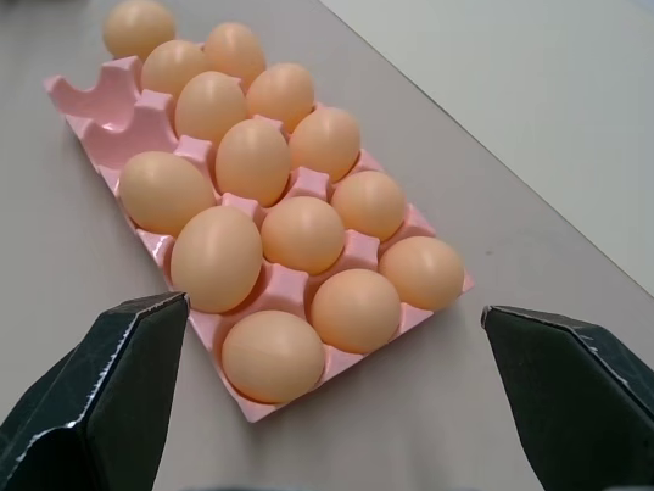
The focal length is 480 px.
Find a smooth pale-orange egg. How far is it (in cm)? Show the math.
Pixel: (356, 308)
Edge pixels: (311, 311), (400, 311)
Span in the image = 400 - 311 = 89 px
True span ≈ 3.9 cm
Depth = focal length · true span / span in the image = 480 · 3.9 / 89 = 21.0 cm
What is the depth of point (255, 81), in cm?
29.2
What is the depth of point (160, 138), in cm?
26.6
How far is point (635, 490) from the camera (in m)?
0.062
